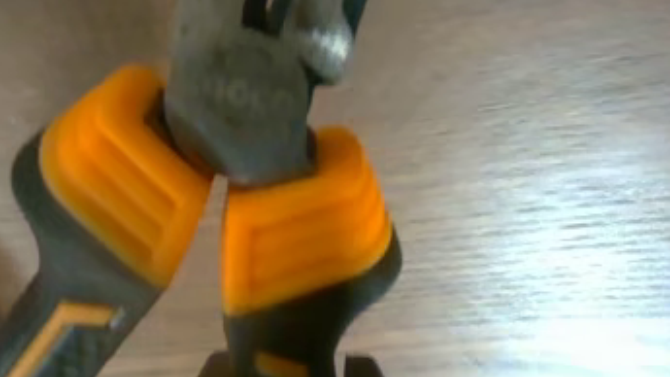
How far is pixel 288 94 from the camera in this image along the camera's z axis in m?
0.080

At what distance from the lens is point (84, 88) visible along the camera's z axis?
133 mm

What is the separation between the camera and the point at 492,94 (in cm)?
13.8

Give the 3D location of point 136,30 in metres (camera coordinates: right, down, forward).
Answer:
(-0.041, -0.033, 0.127)

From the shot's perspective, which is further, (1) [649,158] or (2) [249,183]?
(1) [649,158]

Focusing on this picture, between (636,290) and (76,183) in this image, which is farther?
(636,290)

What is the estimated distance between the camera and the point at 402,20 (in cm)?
12.9

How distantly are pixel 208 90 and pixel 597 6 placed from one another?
0.089 meters

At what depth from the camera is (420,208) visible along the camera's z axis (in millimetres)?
151

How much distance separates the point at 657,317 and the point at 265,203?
13.1 centimetres

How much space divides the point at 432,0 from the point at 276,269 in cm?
7.3

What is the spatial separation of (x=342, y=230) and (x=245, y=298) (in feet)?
0.049

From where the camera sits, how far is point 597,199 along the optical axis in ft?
0.497

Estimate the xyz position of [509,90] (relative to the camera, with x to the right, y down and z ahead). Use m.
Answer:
(0.037, -0.021, 0.138)

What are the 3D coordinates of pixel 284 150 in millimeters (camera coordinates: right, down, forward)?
(-7, -5, 82)

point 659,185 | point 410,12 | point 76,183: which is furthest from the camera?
point 659,185

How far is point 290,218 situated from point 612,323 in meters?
0.122

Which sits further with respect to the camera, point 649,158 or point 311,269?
point 649,158

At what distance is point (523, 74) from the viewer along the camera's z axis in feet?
0.446

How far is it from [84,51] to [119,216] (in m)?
0.064

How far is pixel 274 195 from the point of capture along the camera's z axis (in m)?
0.081

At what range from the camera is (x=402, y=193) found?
0.149m

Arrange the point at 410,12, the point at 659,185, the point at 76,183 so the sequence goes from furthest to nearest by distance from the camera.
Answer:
1. the point at 659,185
2. the point at 410,12
3. the point at 76,183
